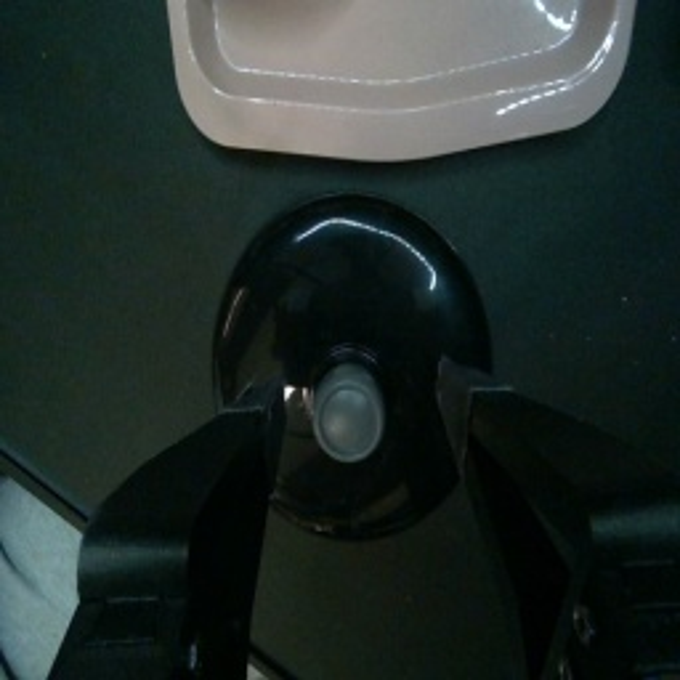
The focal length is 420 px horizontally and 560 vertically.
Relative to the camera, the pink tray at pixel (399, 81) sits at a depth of 153 millimetres.
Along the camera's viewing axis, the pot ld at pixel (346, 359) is 162 millimetres out.
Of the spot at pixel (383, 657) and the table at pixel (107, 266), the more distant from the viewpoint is the spot at pixel (383, 657).
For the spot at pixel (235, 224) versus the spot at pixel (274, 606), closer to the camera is the spot at pixel (235, 224).
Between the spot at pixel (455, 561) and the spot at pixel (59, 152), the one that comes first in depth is the spot at pixel (59, 152).
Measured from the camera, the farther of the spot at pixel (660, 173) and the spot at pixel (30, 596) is the spot at pixel (30, 596).
